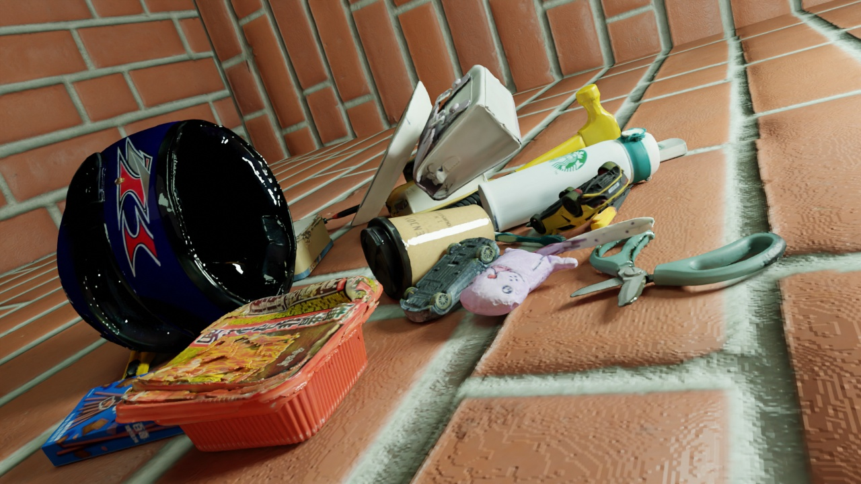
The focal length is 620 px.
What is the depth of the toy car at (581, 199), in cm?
67.8
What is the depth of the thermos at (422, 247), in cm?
68.1
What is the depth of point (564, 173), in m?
0.742
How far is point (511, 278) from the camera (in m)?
0.542
